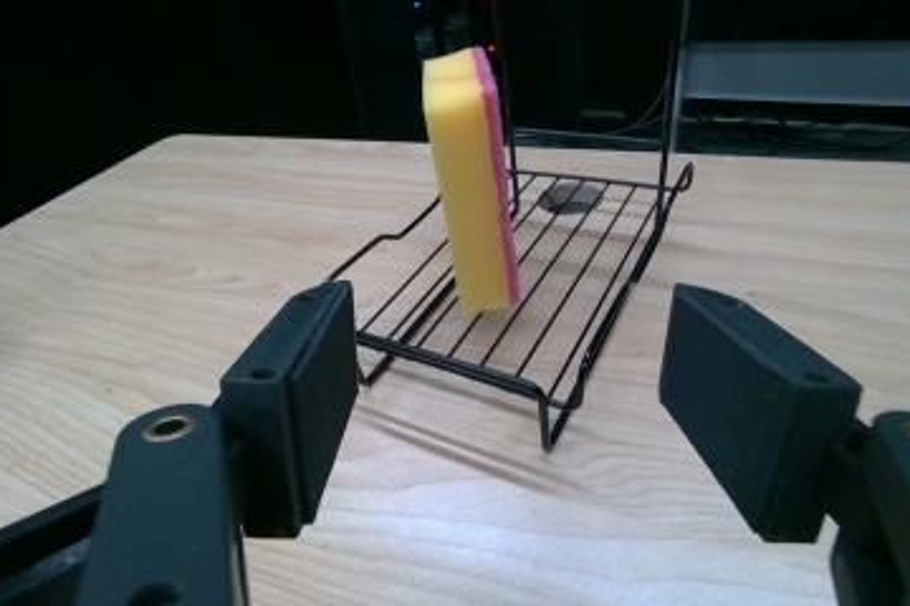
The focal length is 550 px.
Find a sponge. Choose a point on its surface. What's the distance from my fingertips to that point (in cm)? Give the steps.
Where the fingertips would meet: at (507, 334), depth ≈ 11.2 cm
Sponge: at (473, 178), depth ≈ 23.3 cm
Ahead = object depth - fingertip depth = 23.3 - 11.2 = 12.1 cm
Right of the fingertips ≈ -0.5 cm
Down from the fingertips ≈ -5.9 cm
Distance = √(ahead² + right² + down²) = √(12.1² + (-0.5)² + (-5.9)²) = 13.5 cm
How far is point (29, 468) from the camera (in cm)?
29.5
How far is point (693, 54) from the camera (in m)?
1.449
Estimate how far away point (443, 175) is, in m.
0.232
